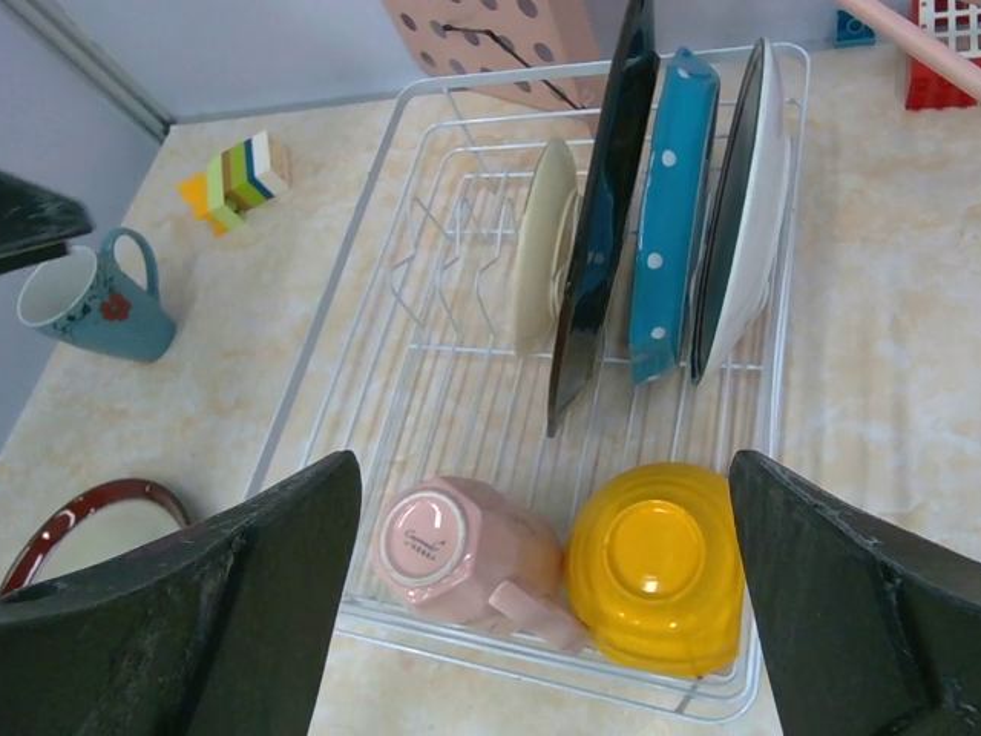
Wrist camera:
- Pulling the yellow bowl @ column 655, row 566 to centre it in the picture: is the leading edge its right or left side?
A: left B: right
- A
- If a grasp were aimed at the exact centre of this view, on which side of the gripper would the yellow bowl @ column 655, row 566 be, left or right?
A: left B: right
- B
